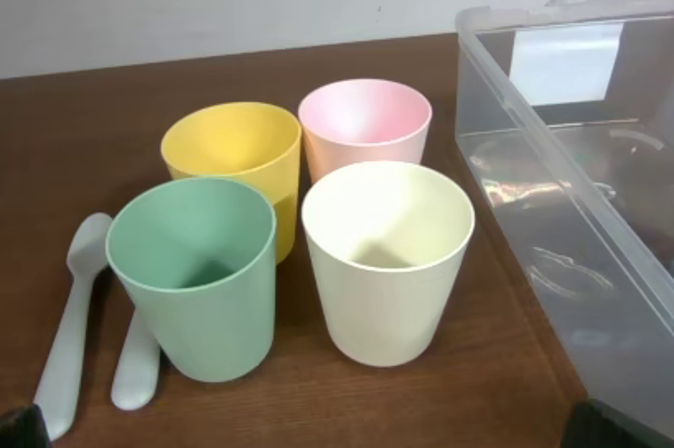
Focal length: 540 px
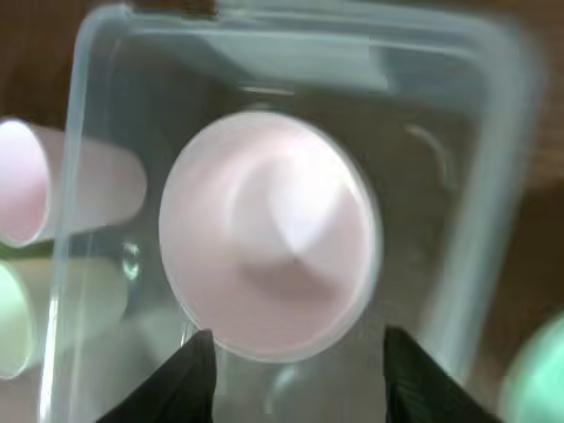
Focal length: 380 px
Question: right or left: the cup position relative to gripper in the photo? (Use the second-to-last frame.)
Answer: left

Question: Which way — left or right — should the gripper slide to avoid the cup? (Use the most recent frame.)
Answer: right

